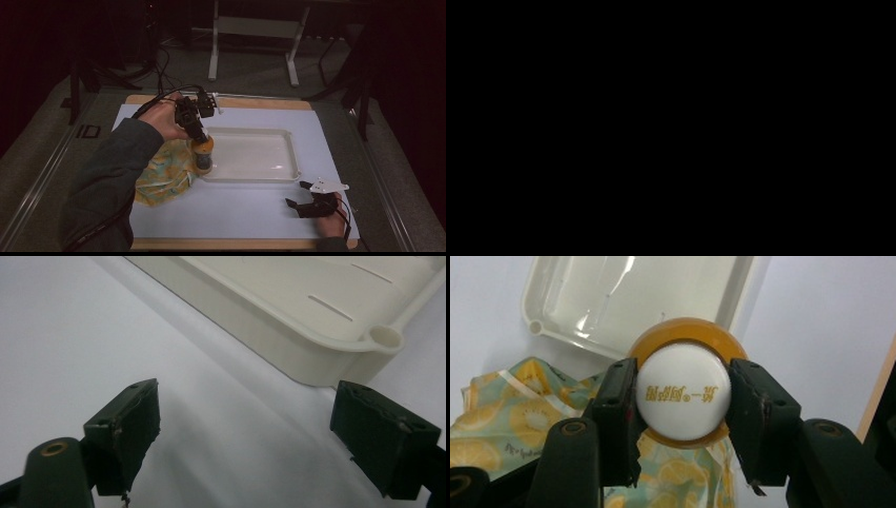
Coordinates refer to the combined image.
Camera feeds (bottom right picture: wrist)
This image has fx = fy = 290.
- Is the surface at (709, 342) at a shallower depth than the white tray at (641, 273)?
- yep
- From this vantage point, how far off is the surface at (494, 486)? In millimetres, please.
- Its depth is about 62 mm.
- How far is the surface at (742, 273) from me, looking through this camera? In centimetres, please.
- Approximately 30.1 cm.
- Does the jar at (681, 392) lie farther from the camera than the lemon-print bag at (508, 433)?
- nope
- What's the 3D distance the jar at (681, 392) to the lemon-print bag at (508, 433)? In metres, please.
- Just about 0.198 m.
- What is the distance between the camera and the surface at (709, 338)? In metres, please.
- Roughly 0.112 m from the viewpoint.
